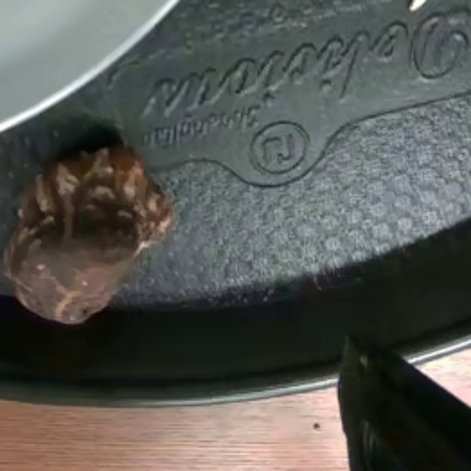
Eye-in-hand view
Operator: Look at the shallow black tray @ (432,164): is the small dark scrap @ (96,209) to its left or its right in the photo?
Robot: Left
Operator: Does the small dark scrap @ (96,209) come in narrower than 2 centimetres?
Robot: No
